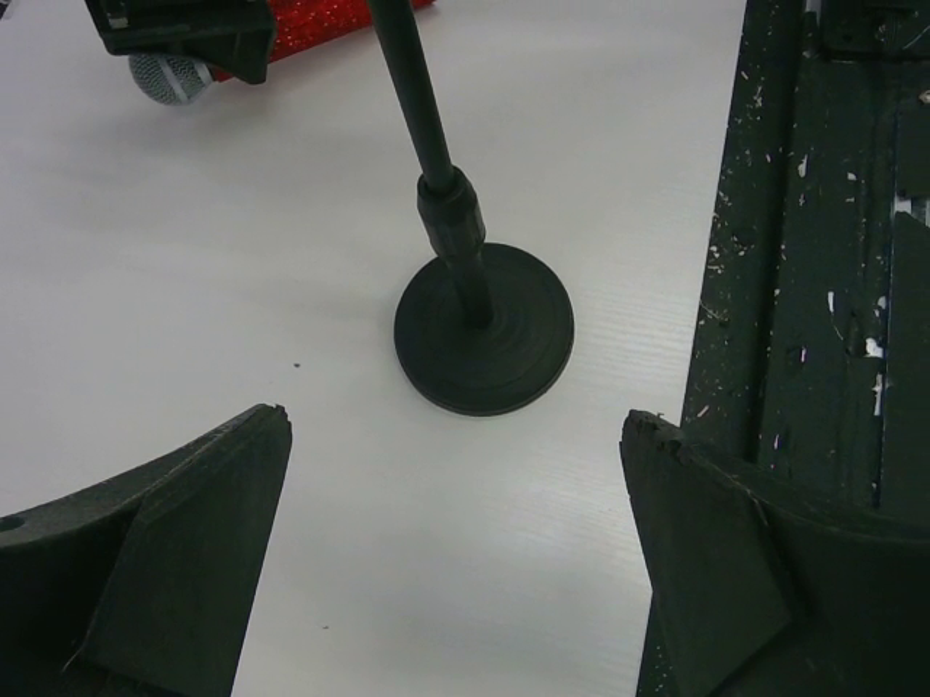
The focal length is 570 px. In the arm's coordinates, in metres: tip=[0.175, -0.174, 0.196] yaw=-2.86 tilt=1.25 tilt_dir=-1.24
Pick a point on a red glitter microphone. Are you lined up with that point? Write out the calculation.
Red glitter microphone: at (172, 80)
Going straight down, the gripper lands at: (511, 500)
Offset right in the image: about -0.223 m
Offset up in the image: about 0.286 m
Image right, in the arm's axes = (cos(yaw), sin(yaw)) = (cos(-2.86), sin(-2.86)) = (-0.961, -0.278)
Image up, in the arm's axes = (-sin(yaw), cos(yaw)) = (0.278, -0.961)
Move = offset right * image right + offset up * image up = -0.223 * (-0.961, -0.278) + 0.286 * (0.278, -0.961) = (0.294, -0.213) m
Goal = tip + move = (0.175, -0.174) + (0.294, -0.213) = (0.469, -0.387) m
Length of the move = sqrt(0.294^2 + (-0.213)^2) = 0.363 m
Lined up (within 0.02 m)? 0.363 >= 0.02, so no
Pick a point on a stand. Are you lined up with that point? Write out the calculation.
Stand: at (486, 323)
Going straight down, the gripper lands at: (511, 500)
Offset right in the image: about -0.009 m
Offset up in the image: about 0.098 m
Image right, in the arm's axes = (cos(yaw), sin(yaw)) = (cos(-2.86), sin(-2.86)) = (-0.961, -0.278)
Image up, in the arm's axes = (-sin(yaw), cos(yaw)) = (0.278, -0.961)
Move = offset right * image right + offset up * image up = -0.009 * (-0.961, -0.278) + 0.098 * (0.278, -0.961) = (0.036, -0.092) m
Goal = tip + move = (0.175, -0.174) + (0.036, -0.092) = (0.211, -0.266) m
Length of the move = sqrt(0.036^2 + (-0.092)^2) = 0.099 m
Lined up (within 0.02 m)? 0.099 >= 0.02, so no
